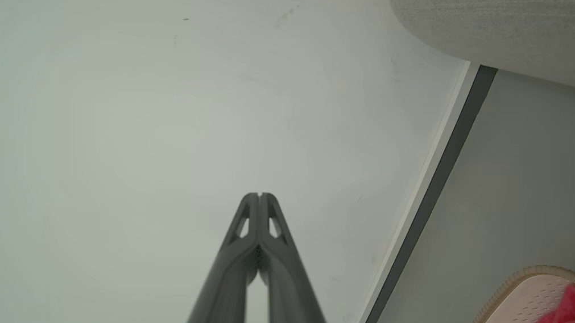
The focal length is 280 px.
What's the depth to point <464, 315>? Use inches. 23.1
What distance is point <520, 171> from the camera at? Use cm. 51.9
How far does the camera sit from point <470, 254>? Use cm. 59.7
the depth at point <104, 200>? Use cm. 57.9
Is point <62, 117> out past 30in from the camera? No
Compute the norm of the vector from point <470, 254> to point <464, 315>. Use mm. 135
